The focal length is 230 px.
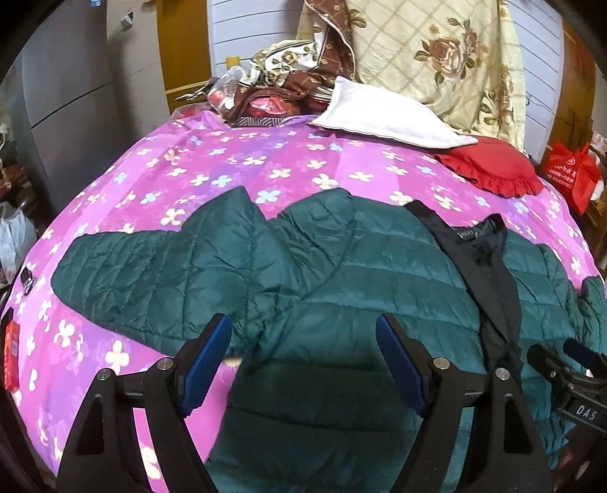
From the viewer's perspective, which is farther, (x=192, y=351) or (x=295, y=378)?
(x=295, y=378)

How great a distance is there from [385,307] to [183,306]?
0.539 feet

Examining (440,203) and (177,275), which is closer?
(177,275)

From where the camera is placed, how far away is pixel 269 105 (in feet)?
2.132

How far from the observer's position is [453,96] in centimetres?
59.8

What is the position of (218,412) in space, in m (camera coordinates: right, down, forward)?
(-0.071, 0.130, 0.152)

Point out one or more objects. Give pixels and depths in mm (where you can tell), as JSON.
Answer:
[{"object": "dark green quilted jacket", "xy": [360, 281], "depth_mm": 205}, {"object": "white pillow", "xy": [383, 113], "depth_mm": 501}, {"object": "pink flowered bedsheet", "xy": [227, 159], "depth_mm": 448}, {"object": "grey cabinet", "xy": [64, 94]}, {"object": "red frilled cushion", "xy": [492, 166], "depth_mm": 391}]

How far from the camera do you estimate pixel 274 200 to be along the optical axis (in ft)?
1.119

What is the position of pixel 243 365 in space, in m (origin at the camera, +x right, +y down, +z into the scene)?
(-0.046, 0.084, 0.159)

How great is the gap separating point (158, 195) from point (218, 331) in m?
0.388

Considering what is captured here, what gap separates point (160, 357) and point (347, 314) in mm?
181

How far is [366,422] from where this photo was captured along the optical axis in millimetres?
124

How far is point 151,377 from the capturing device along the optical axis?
6.1 centimetres

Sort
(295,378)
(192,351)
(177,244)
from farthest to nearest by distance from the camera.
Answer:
(177,244), (295,378), (192,351)

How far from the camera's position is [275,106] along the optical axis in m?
0.654

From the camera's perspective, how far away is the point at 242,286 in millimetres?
176

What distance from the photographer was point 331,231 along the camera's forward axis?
0.248 m

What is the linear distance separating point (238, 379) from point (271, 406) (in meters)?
0.033
